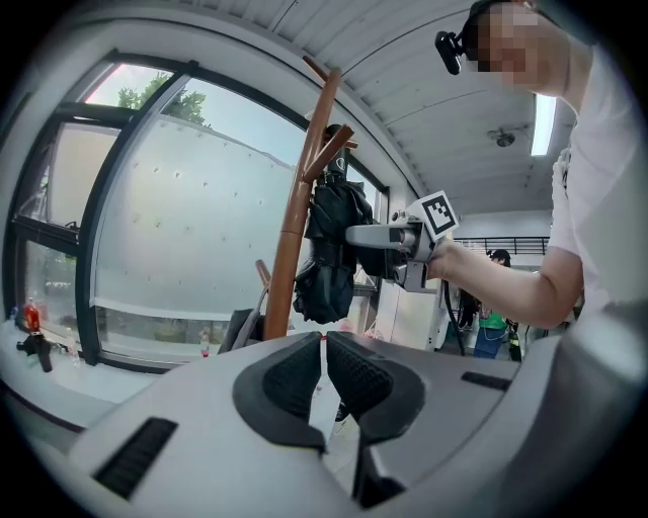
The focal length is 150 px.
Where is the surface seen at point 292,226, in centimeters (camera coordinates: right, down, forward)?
(-4.1, -4.0, 18.9)

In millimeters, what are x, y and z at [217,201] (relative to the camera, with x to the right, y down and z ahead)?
(-672, -351, 814)

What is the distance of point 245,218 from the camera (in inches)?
36.75

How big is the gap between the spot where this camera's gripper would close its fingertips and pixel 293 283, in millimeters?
96

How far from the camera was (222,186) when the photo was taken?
827 millimetres

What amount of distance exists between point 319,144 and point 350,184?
0.085m

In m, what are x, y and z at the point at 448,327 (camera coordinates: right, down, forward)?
(2.341, 1.325, 2.286)

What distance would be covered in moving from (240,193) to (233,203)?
0.087 metres

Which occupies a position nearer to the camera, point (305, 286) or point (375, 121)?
point (305, 286)

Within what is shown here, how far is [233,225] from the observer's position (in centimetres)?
88.5

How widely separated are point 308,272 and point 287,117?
1565 mm

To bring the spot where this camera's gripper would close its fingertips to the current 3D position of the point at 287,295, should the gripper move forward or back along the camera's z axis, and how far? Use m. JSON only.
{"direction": "forward", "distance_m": 0.074}

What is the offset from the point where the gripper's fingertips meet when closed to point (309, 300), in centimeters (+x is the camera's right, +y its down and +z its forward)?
(-2.8, 0.5, 9.0)

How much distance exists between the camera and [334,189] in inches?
8.15

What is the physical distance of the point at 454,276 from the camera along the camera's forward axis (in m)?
0.210

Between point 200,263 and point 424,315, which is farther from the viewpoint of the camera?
point 424,315

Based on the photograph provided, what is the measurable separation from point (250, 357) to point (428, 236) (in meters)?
0.242

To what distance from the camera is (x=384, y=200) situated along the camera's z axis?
1.982 metres

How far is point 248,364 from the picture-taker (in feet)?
0.203

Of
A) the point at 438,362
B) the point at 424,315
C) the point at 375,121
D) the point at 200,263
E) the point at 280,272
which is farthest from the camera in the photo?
the point at 424,315

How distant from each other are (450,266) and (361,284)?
160.1 centimetres

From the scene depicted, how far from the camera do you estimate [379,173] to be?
5.755 feet

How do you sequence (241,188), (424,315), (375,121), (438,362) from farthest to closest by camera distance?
(424,315) > (375,121) > (241,188) > (438,362)

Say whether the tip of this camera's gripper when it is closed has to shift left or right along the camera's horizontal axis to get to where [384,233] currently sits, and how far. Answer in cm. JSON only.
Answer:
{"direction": "right", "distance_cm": 7.4}

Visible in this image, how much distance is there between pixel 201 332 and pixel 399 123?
2.518 m

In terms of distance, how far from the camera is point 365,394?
0.067 metres

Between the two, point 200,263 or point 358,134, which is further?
point 358,134
